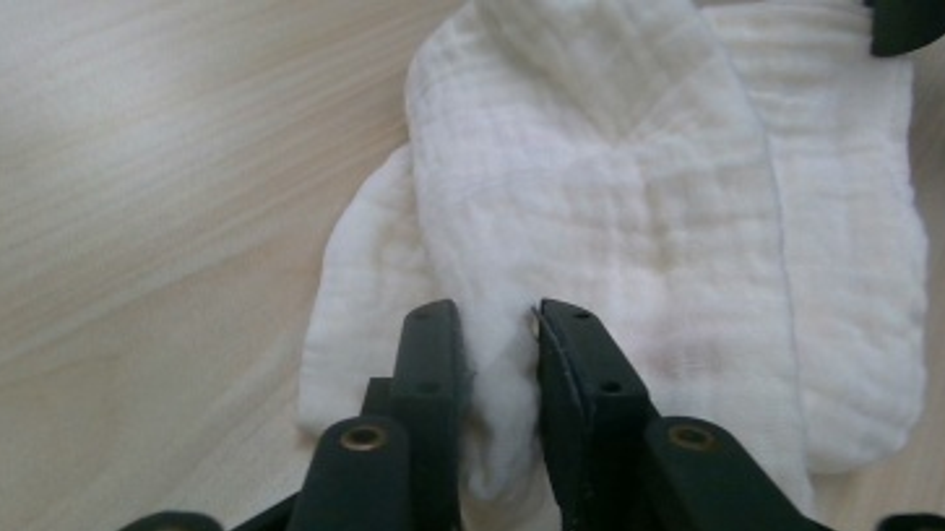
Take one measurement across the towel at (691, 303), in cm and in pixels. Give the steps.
Real size ≈ 14.7 cm
Edges: (316, 303), (925, 303)
Apparent size = 925 - 316 = 609 px
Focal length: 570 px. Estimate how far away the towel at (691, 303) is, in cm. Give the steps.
Distance from the camera = focal length × real size / apparent size = 570 × 14.7 / 609 = 13.8 cm
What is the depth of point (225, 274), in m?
0.148
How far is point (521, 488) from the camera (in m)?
0.094
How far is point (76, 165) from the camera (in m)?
0.160
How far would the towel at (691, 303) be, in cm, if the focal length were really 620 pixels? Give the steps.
Distance from the camera = focal length × real size / apparent size = 620 × 14.7 / 609 = 15.0 cm
